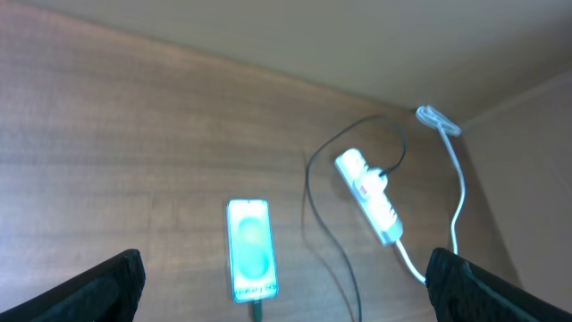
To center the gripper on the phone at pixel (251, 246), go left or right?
Left.
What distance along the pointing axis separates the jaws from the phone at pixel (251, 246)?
0.270 meters.
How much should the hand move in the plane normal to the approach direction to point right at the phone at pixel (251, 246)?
Left: 0.053 meters, then down: 0.238 meters.
